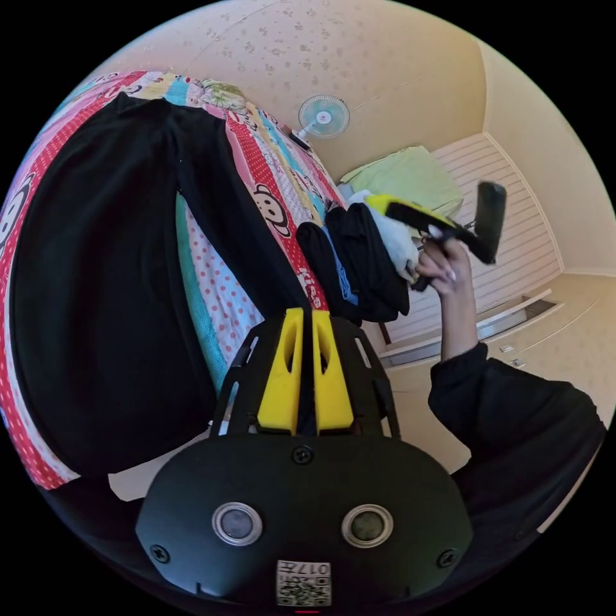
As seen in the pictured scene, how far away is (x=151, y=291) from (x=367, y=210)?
623 millimetres

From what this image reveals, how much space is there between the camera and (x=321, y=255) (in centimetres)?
51.6

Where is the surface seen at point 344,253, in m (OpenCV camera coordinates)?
(0.109, -0.189, 0.552)

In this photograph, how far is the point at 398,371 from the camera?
5.990 feet

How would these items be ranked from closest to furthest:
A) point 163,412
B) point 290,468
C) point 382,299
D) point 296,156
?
1. point 290,468
2. point 163,412
3. point 382,299
4. point 296,156

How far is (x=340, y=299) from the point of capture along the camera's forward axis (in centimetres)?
51.8

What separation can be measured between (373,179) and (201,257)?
8.131 ft

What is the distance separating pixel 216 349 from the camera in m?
0.244

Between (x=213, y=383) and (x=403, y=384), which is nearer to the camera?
(x=213, y=383)

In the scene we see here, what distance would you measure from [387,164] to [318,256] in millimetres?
2354

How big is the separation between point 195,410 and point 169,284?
177mm

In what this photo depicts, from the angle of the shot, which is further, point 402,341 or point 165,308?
point 402,341

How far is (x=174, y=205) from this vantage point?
0.783ft

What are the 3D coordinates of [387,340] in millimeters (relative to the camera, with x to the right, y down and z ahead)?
(1227, 432, 2736)

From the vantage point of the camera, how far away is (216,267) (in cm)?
30.5

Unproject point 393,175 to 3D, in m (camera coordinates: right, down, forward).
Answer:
(1.051, -1.744, 1.751)

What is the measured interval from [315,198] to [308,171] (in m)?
0.347

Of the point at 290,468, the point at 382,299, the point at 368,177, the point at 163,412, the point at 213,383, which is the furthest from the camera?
the point at 368,177

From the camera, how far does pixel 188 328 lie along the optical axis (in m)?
0.212

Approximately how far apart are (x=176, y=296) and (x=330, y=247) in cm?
44.0

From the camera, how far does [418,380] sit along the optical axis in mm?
1395

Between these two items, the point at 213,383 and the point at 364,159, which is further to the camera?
the point at 364,159

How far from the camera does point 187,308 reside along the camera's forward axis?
8.69 inches
